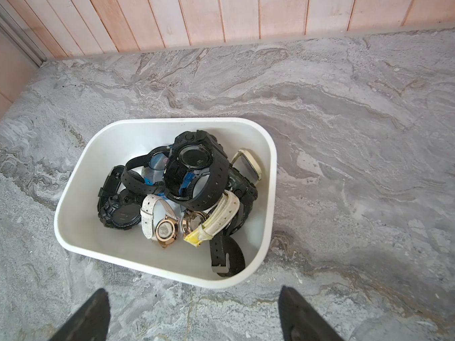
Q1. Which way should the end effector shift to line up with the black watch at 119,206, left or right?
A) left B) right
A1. A

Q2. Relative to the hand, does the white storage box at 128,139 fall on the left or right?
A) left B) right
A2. A

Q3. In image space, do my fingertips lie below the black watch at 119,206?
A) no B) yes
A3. B

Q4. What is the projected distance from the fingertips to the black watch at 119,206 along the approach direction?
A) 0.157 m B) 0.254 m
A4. A

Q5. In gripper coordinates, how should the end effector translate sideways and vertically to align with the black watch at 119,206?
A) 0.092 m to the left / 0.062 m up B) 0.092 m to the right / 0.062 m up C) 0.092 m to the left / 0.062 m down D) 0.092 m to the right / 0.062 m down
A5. C

